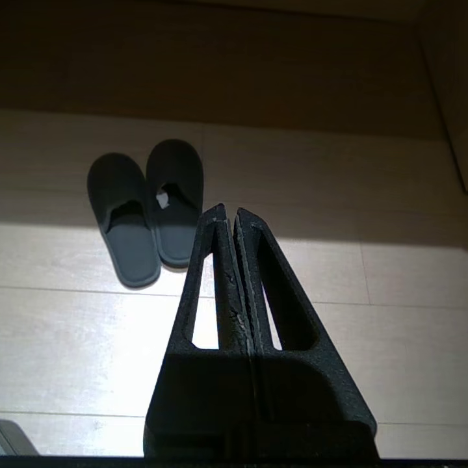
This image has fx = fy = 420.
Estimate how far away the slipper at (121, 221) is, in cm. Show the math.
Physical size: about 9.1 cm
Endpoints: (99, 227), (148, 214)
Apparent size = sqrt((148 - 99)^2 + (227 - 214)^2) = 51 px
Distance from the camera = focal length * physical size / apparent size = 420 * 9.1 / 51 = 74.9 cm
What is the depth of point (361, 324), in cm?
74.3
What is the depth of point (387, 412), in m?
0.681
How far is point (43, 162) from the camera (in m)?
0.832
